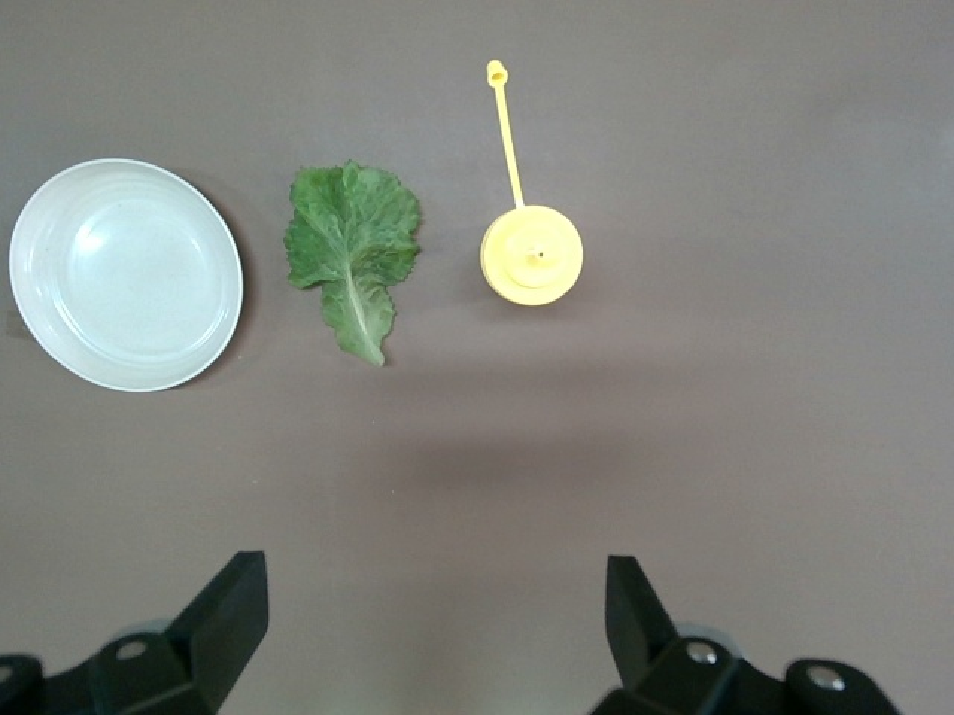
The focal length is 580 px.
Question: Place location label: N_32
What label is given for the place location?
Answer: The place location label is N_32.

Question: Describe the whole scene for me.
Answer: Three things are set out in a row on a plain grey-brown surface, seen from above: a round white dish, a green leaf and a yellow object with a round body and a thin handle. Two black gripper fingers reach in from the bottom of the photo. The rest of the surface is clear.

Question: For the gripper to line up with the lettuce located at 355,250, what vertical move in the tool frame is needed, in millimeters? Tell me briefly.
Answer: Target offset 114 mm up.

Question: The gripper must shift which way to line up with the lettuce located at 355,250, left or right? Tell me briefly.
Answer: That's left.

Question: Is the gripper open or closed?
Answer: It is open.

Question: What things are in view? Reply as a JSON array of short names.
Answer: ["white dish", "green lettuce leaf", "yellow round object with a thin handle", "black gripper fingers"]

